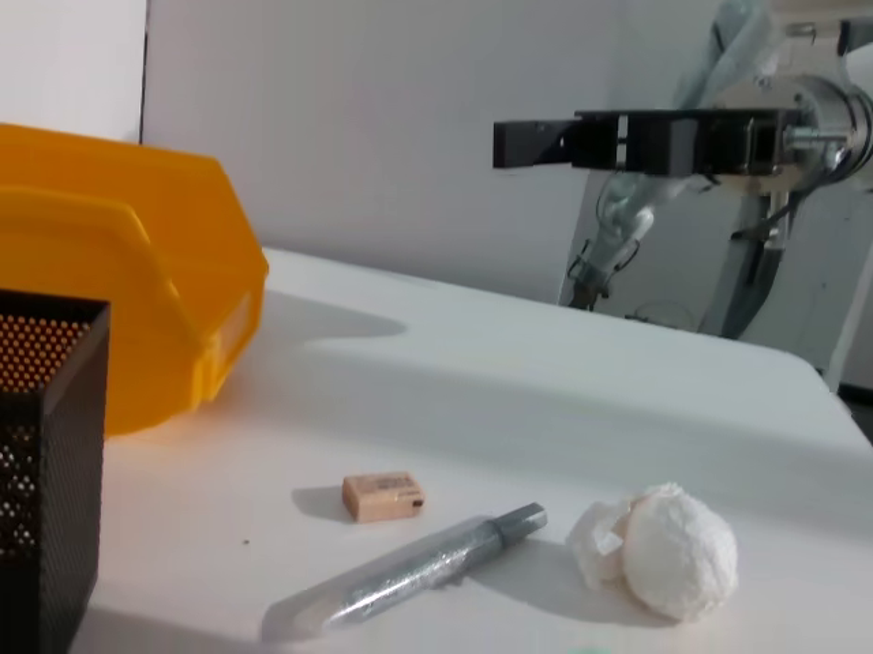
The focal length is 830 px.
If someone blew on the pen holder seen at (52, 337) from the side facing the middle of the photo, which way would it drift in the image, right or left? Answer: Left
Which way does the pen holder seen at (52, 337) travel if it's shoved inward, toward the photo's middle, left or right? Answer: Right
